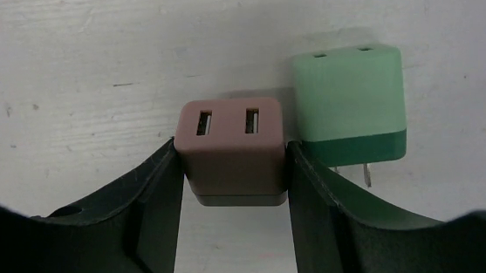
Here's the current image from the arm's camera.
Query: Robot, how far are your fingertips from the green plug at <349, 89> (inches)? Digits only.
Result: 2.1
